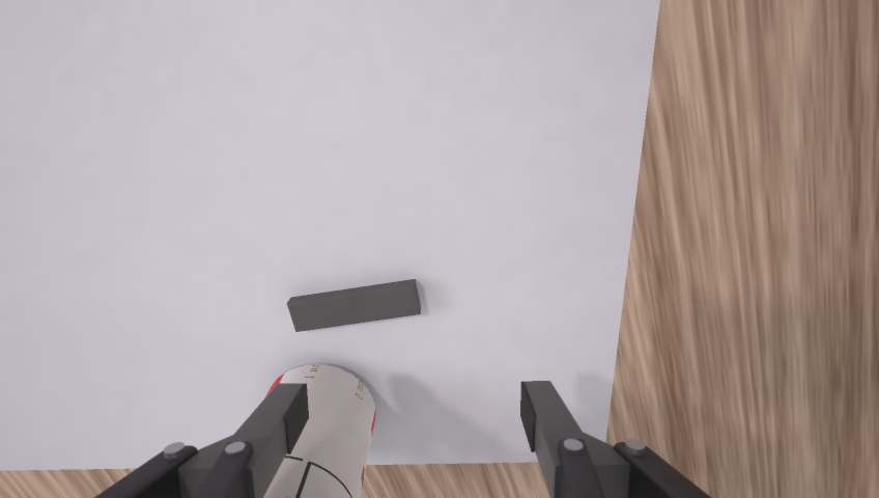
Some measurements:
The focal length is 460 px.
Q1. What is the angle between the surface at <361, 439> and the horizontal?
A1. 90°.

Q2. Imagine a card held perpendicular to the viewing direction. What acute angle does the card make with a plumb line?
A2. 69°.

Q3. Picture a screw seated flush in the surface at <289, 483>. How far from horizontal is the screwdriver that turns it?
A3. 0°.

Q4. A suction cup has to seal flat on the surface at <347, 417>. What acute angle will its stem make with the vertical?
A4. 90°.

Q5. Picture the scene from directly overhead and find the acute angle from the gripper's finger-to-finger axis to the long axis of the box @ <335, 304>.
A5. 9°.

